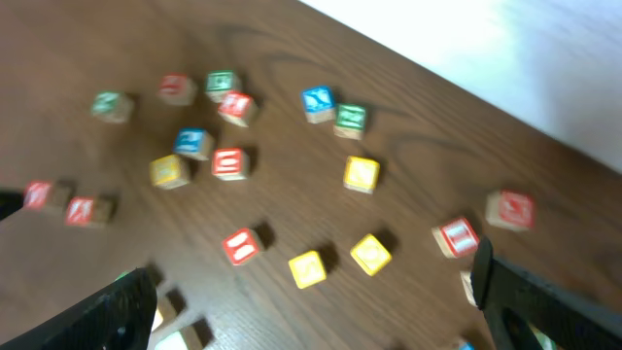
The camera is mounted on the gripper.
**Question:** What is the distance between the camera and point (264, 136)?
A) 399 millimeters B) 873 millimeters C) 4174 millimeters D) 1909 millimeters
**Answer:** A

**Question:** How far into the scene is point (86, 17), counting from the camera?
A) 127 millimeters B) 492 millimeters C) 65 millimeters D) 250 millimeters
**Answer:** B

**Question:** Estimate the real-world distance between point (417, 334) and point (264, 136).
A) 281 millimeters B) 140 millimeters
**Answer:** A

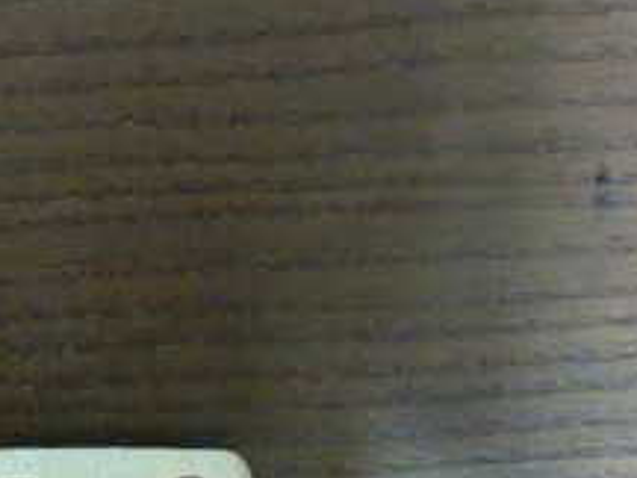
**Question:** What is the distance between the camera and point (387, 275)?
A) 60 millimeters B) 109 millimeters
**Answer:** B

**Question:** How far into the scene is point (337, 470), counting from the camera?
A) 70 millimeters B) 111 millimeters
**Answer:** B

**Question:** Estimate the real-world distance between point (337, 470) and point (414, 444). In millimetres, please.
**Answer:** 9 millimeters.

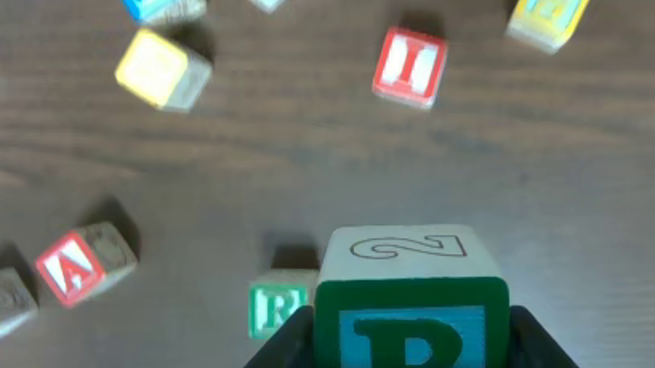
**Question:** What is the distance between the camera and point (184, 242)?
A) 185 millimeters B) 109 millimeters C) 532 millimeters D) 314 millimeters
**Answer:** D

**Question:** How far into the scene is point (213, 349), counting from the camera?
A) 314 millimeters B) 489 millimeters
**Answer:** A

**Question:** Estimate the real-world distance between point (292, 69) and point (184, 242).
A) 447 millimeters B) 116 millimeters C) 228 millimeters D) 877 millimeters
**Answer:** B

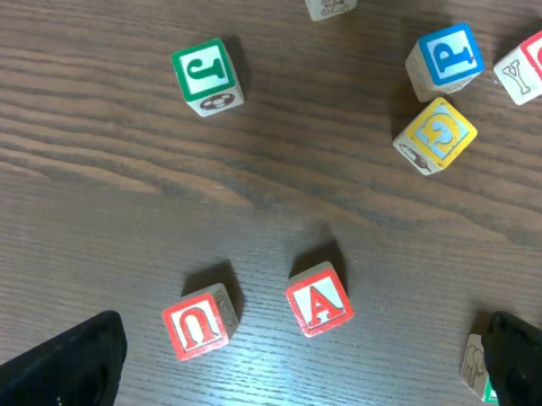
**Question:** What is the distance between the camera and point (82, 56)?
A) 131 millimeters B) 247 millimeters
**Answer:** B

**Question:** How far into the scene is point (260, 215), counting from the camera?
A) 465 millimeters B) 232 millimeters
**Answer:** B

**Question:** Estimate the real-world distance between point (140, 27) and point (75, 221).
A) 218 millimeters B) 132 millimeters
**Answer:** B

